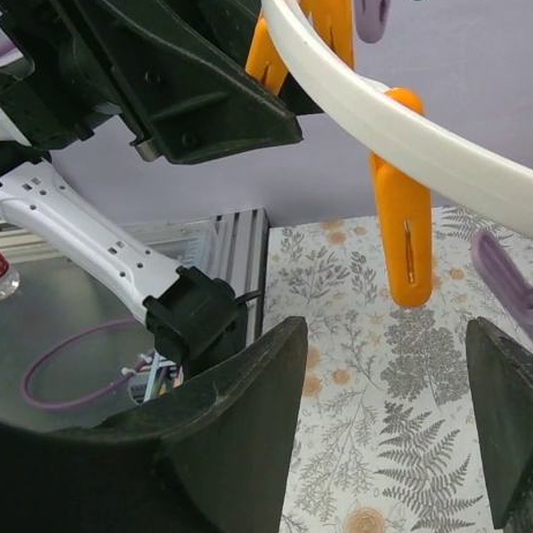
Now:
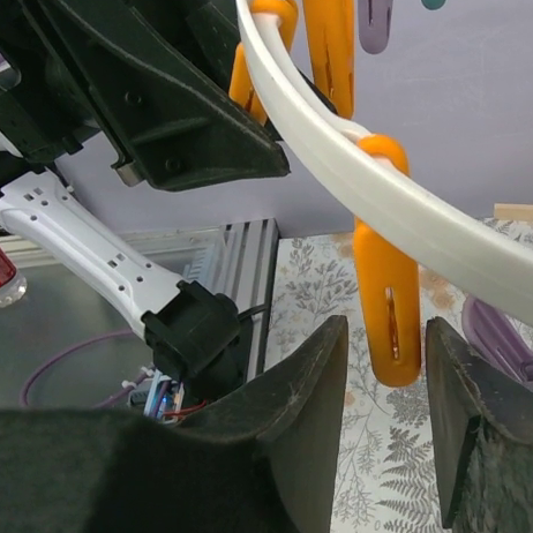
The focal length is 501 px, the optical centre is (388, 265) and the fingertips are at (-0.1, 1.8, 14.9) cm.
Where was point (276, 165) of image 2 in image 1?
[290, 132]
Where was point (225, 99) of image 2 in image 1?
[242, 74]
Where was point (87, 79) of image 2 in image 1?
[110, 59]
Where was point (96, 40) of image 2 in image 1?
[121, 22]
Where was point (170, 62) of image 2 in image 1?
[190, 41]
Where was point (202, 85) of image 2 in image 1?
[220, 61]
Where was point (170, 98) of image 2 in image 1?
[188, 76]
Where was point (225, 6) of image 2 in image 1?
out of view
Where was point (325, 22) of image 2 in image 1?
[328, 5]
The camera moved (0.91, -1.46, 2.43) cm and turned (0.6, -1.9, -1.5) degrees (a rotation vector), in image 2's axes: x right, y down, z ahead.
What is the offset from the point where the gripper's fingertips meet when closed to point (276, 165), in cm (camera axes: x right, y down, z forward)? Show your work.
Same point in image 1: (290, 132)
Lens distortion: small
With the camera's turn undone = (290, 132) rotated by (-0.6, 1.9, 1.5) degrees = (311, 136)
Parallax in x = 311 - 276 = 35 px
Pixels from centre = 311 - 388 = -77 px
Depth = (focal length * move right - pixels from centre * move ahead) / parallax = (501 * 0.91 - (-77) * 2.43) / 35 = (455.91 - (-187.11)) / 35 = 643.02 / 35 = 18.4 cm
Right of the camera = (x - centre x) * depth / focal length = (276 - 388) * 18.4 / 501 = -4.1 cm
Down from the camera = (y - centre y) * depth / focal length = (165 - 265) * 18.4 / 501 = -3.7 cm
From the fingertips = (right, down, depth) - fingertips = (-4.1, -3.7, 18.4) - (-0.1, 1.8, 14.9) = (-4.0, -5.5, 3.5) cm
Between the fingers? no
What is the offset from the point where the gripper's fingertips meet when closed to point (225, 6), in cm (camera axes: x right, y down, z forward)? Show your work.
Same point in image 1: out of view, so can't triangulate
Depth by eye ≈ 19.8 cm
Right of the camera ≈ -6.5 cm
Down from the camera ≈ -10.4 cm
From the fingertips = (right, down, depth) - fingertips = (-6.5, -10.4, 19.8) - (-0.1, 1.8, 14.9) = (-6.4, -12.2, 4.9) cm
Between the fingers? no
